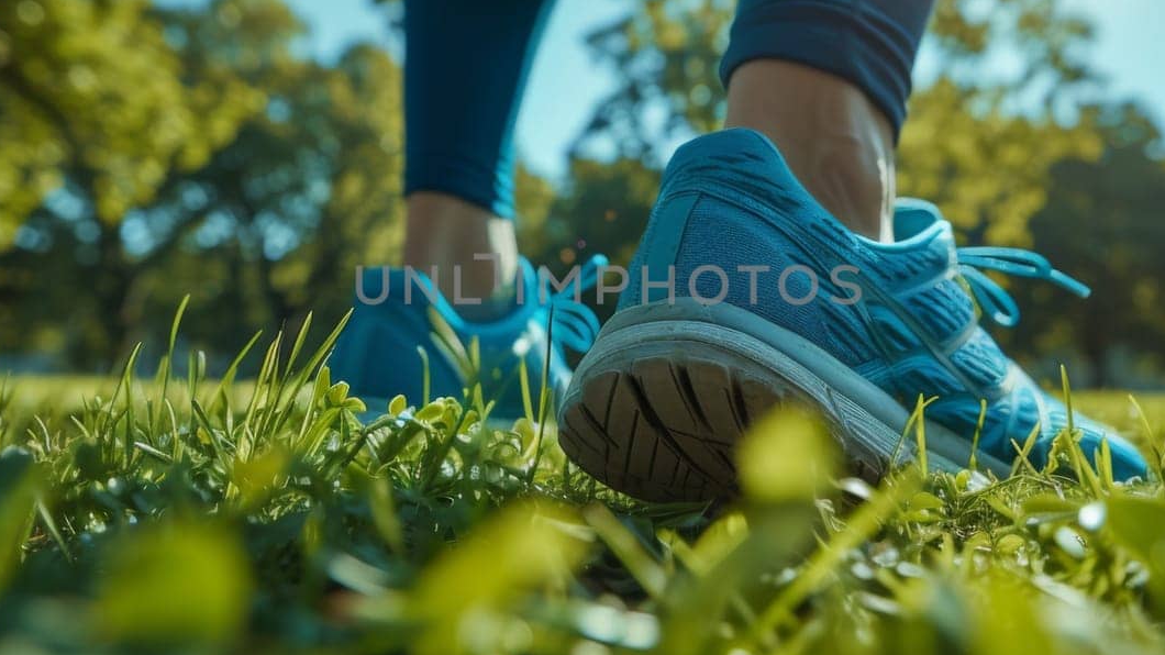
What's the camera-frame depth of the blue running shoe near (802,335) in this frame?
16.8 in
